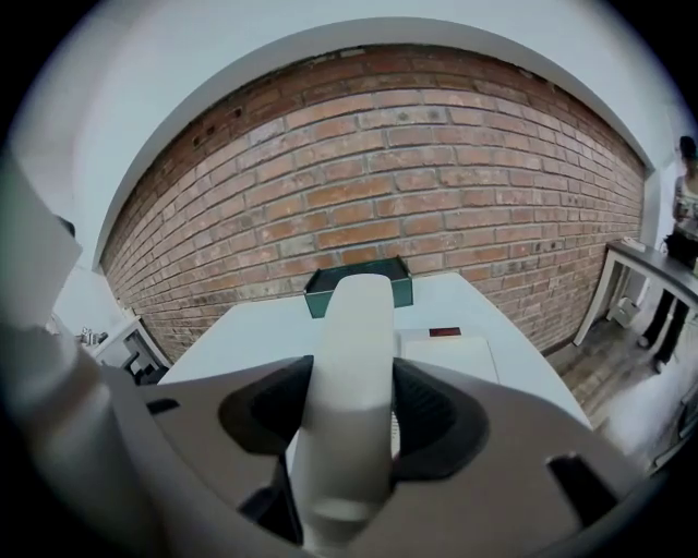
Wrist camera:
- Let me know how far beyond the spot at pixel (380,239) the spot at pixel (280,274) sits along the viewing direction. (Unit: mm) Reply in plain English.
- That's about 67 mm.
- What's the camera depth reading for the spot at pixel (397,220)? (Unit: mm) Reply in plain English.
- The camera is 422 mm from the spot at pixel (397,220).
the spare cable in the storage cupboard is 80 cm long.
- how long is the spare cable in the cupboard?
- the spare cable is 80 cm long.
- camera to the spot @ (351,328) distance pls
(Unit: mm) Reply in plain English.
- Maybe 96 mm.
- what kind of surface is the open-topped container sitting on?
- a white tabletop
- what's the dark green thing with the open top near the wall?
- it's an open box or tray.
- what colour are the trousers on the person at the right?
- black
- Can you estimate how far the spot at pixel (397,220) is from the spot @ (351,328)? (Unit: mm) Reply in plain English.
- Around 396 mm, point to point.
